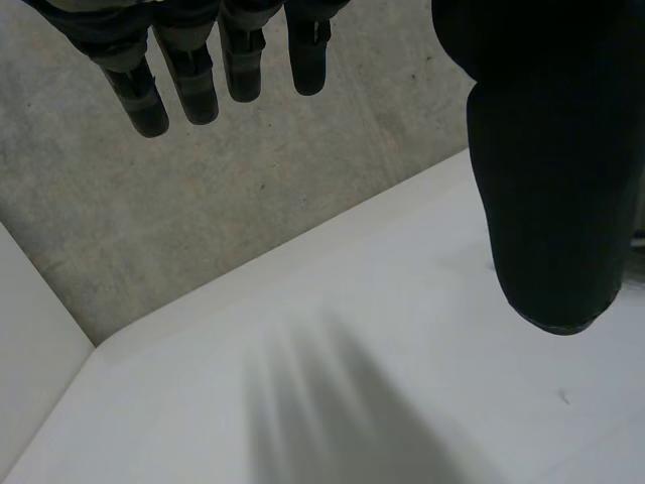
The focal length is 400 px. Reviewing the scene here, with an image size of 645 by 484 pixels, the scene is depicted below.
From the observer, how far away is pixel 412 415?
213 mm

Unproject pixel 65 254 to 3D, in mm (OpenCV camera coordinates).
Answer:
(-395, 14, 599)

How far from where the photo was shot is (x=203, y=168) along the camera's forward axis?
618mm

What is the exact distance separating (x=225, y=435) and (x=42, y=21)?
0.59 m

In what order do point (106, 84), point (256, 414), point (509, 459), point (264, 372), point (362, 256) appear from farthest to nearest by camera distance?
point (106, 84)
point (362, 256)
point (264, 372)
point (256, 414)
point (509, 459)

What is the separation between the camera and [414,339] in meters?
0.27

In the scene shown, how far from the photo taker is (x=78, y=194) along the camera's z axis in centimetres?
58.5

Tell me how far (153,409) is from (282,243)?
14.30 inches

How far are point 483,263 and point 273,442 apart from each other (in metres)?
0.21

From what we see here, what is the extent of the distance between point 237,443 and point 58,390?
363mm

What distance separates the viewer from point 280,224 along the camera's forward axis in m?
0.66

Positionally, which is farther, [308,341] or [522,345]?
[308,341]

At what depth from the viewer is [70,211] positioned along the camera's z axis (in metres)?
0.59

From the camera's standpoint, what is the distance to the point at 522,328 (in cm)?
23.6

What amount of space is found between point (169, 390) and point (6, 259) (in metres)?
0.35

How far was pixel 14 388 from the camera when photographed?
432 mm

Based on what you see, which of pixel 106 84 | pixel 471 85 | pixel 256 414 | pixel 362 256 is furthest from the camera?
pixel 471 85

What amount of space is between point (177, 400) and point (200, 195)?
0.36 meters

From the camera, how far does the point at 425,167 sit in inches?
27.53

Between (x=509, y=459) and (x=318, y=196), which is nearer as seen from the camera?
(x=509, y=459)

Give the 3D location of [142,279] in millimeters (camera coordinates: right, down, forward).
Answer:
(-291, 55, 634)

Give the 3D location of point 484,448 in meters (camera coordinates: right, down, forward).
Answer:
(0.073, 0.092, 0.178)

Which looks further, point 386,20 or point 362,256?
point 386,20
